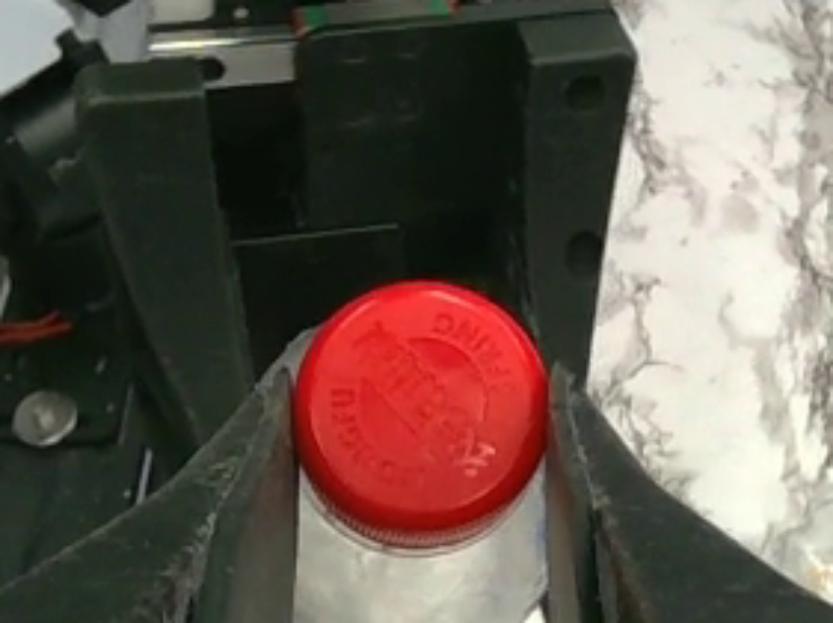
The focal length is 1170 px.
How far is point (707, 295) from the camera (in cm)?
61.6
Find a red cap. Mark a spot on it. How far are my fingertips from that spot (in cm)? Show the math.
Where the fingertips would meet: pixel (425, 415), depth ≈ 14.9 cm
Red cap: pixel (422, 416), depth ≈ 13.7 cm
Ahead = object depth − fingertip depth = 13.7 − 14.9 = -1.2 cm
Right of the fingertips ≈ 0.0 cm
Down from the fingertips ≈ -0.1 cm
Total distance = √(ahead² + right² + down²) = √((-1.2)² + 0.0² + (-0.1)²) = 1.2 cm
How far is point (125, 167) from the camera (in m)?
0.197
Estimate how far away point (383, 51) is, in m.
0.212
